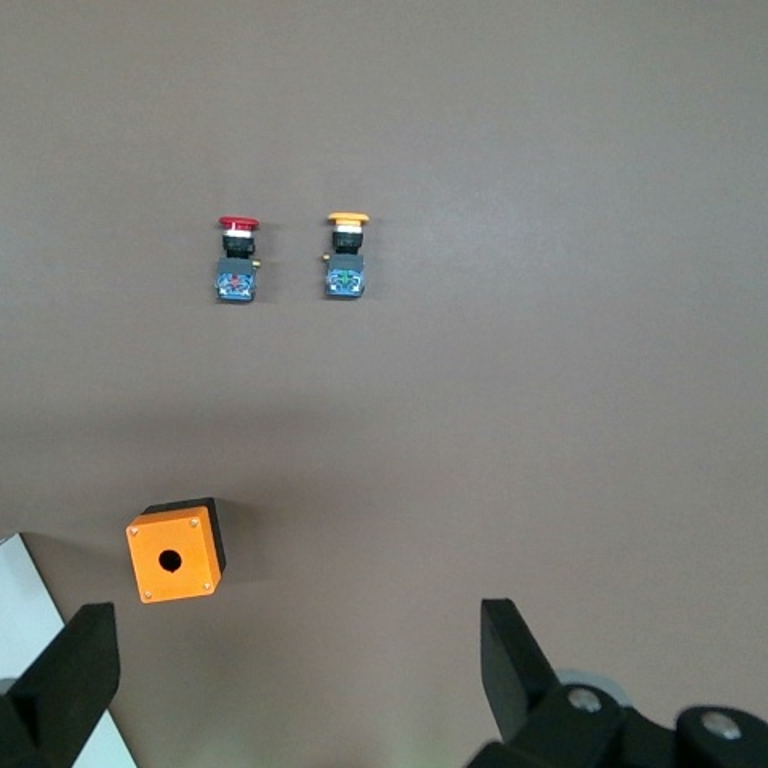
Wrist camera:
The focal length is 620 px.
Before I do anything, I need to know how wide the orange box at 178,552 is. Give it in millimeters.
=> I'd put it at 83 mm.
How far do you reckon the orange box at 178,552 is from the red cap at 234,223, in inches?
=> ~12.3 in
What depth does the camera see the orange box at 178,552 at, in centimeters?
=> 58.0 cm.
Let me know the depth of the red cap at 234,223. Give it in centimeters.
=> 57.6 cm from the camera.
